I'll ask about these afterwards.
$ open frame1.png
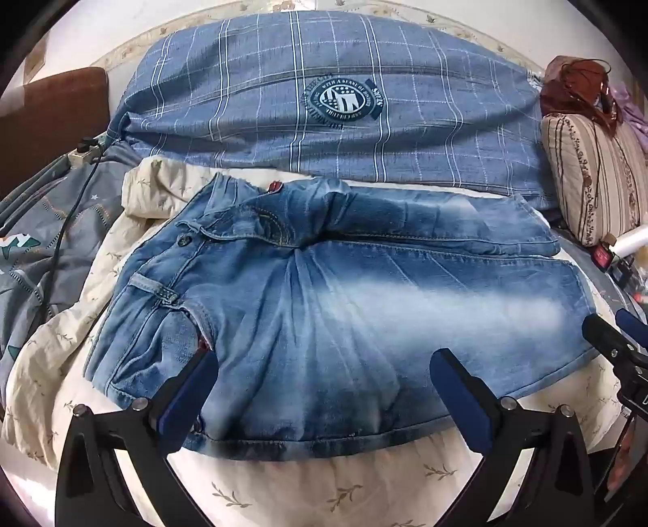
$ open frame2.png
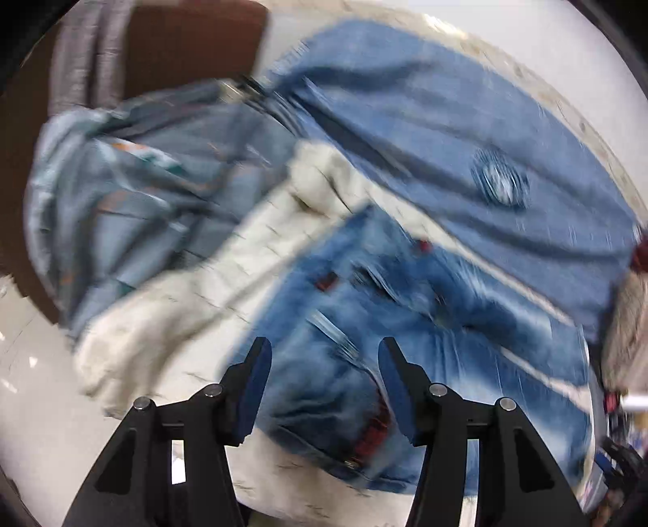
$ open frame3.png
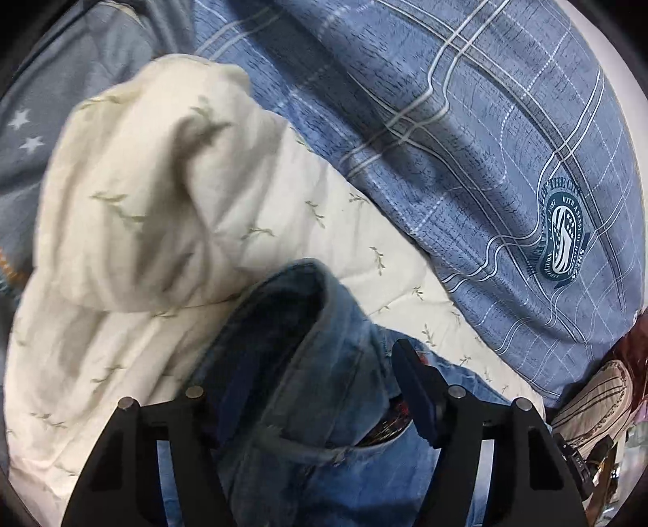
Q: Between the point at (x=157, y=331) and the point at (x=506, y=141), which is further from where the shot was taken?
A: the point at (x=506, y=141)
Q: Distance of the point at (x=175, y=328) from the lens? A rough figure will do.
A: 107 millimeters
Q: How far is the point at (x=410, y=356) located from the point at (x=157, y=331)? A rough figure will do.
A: 119 millimeters
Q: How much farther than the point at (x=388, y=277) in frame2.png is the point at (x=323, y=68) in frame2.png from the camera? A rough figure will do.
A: 102 millimeters
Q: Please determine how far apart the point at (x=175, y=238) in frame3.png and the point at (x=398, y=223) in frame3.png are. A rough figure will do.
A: 164 millimeters
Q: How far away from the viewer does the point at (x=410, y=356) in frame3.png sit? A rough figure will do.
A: 98 millimeters
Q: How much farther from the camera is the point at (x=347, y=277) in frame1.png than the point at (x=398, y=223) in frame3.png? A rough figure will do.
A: 39 millimeters
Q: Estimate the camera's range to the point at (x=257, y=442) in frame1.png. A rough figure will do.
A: 125 millimeters
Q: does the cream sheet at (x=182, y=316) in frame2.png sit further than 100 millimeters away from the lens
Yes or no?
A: yes
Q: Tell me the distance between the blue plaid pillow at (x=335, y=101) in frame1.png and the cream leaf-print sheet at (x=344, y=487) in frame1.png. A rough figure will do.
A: 532 millimeters
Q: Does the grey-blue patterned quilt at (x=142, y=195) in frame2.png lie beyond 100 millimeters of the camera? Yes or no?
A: yes
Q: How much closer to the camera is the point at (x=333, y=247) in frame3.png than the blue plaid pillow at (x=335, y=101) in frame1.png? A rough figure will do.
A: 220 millimeters
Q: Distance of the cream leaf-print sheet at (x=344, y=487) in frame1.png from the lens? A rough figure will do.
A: 115 millimeters
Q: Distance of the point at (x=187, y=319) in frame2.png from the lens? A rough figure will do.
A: 209 millimeters
